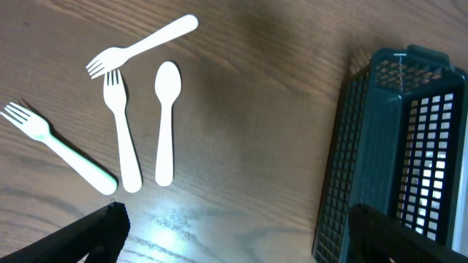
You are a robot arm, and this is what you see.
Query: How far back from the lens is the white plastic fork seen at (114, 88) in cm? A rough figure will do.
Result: 31
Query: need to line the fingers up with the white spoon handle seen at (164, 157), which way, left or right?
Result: left
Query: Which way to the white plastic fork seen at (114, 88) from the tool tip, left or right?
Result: left
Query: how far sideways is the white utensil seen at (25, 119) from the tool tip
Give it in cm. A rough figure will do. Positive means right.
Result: -26
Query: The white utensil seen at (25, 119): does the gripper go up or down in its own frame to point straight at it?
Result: down
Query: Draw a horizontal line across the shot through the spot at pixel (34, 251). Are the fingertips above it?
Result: yes
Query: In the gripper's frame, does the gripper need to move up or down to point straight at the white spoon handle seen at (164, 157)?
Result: down
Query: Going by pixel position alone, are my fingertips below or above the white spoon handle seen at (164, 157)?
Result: below
